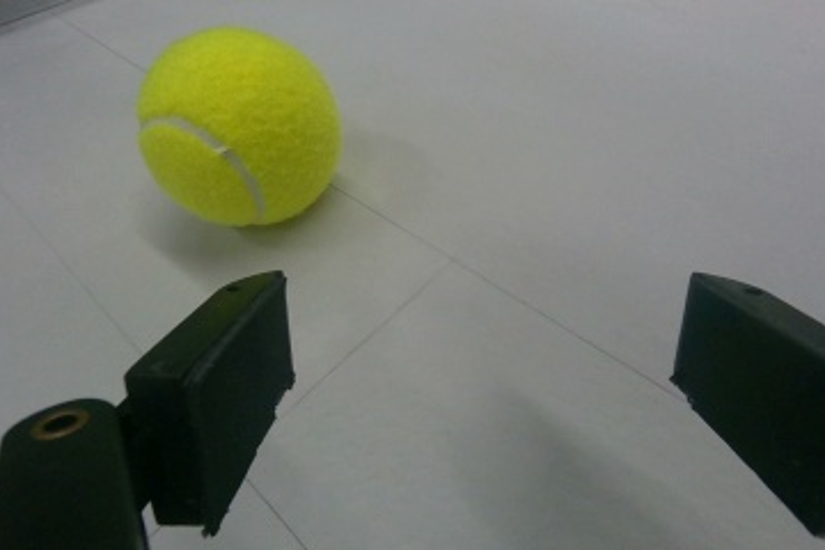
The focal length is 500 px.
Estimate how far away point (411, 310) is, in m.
0.164
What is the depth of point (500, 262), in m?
0.174
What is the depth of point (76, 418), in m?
0.063
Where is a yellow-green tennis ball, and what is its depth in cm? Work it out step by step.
Position in the image: (237, 106)
Edge pixels: (143, 127), (338, 127)
Span in the image = 338 - 143 = 195 px
Physical span: about 6.0 cm
Distance = focal length * physical span / span in the image = 500 * 6.0 / 195 = 15.4 cm
